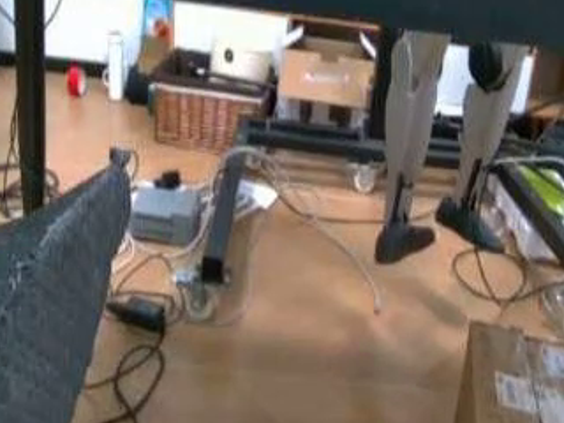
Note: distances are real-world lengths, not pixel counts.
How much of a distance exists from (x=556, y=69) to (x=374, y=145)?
3.303 ft

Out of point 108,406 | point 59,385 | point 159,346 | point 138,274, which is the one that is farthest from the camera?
point 138,274

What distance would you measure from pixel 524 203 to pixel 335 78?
2.429 feet

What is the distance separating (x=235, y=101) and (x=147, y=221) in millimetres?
627

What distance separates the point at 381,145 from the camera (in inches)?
78.88

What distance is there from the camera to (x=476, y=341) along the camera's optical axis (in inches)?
41.40

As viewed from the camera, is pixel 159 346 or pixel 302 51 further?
pixel 302 51

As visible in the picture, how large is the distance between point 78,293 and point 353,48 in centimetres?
225.4

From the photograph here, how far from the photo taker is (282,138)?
2.012 meters

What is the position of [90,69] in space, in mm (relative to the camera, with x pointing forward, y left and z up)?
(2755, 911, 514)

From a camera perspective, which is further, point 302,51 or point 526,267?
point 302,51

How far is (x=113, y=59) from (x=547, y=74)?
191.3cm

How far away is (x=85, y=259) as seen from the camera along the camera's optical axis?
99 mm

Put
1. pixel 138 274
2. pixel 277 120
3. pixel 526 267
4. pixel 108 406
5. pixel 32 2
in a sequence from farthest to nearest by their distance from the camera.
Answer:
pixel 277 120, pixel 526 267, pixel 138 274, pixel 108 406, pixel 32 2

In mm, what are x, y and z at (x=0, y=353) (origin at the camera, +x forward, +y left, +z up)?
(76, 36, -14)

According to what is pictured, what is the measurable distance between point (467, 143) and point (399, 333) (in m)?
0.395

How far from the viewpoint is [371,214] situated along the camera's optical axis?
1.943 m

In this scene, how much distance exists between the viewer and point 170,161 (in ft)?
6.951

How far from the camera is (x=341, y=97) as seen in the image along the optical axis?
2.103 m

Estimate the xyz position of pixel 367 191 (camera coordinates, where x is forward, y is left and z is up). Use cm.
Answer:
(206.5, -31.3, 5.9)

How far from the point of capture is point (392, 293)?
5.185 feet

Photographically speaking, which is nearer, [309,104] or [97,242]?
[97,242]

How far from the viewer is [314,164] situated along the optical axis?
2210mm
